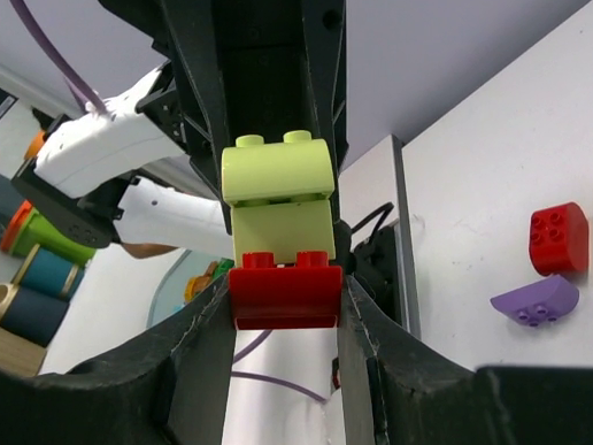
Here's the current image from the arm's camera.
- farther from camera (the surface at <395, 189> vs the surface at <128, 185>): The surface at <395, 189>
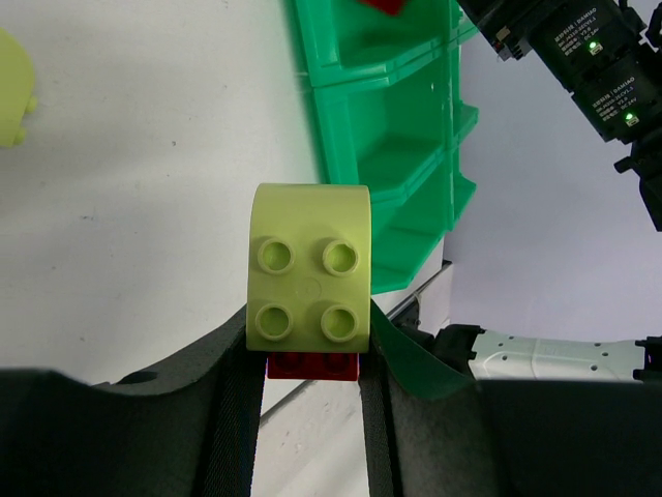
- farther from camera (the surface at <414, 373> vs the surface at <32, 27>): The surface at <32, 27>
